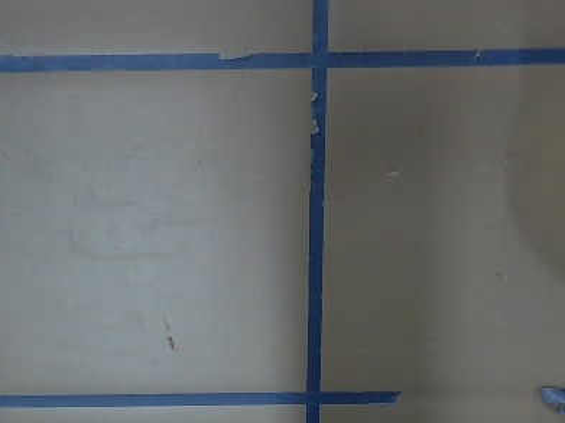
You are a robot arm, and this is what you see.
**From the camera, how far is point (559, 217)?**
I'd estimate 468 mm.

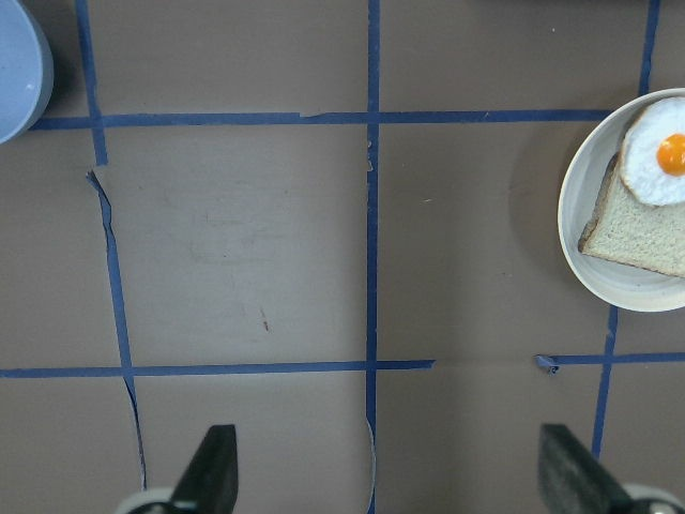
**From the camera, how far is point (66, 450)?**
I'd estimate 507 mm.

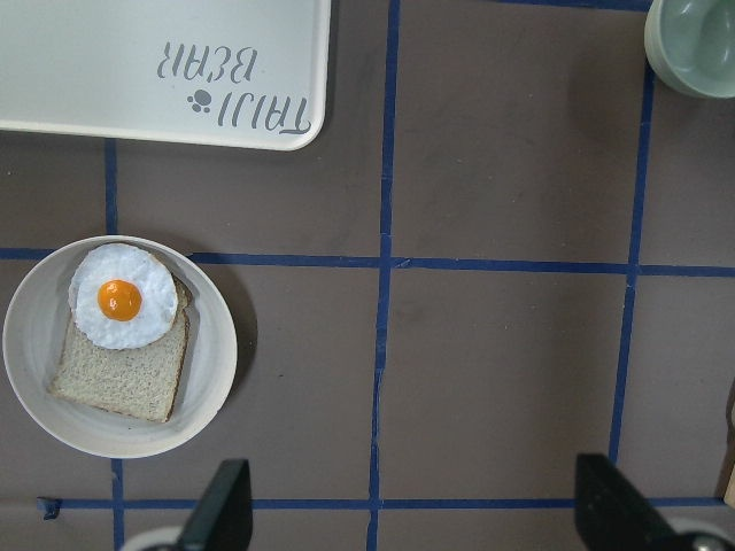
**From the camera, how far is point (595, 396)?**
I'd estimate 525 mm.

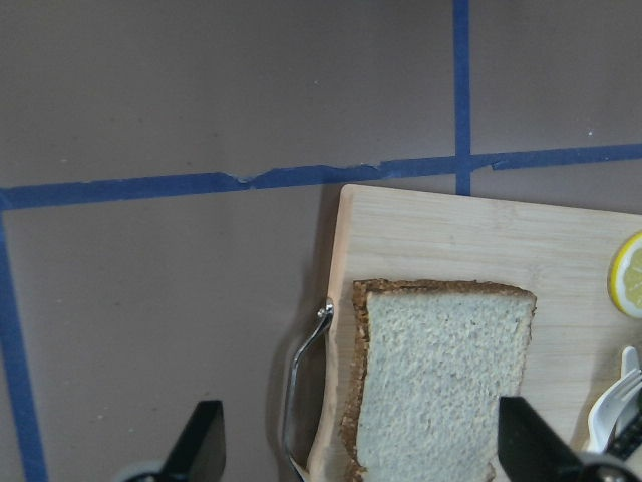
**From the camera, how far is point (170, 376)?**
I'd estimate 238 mm.

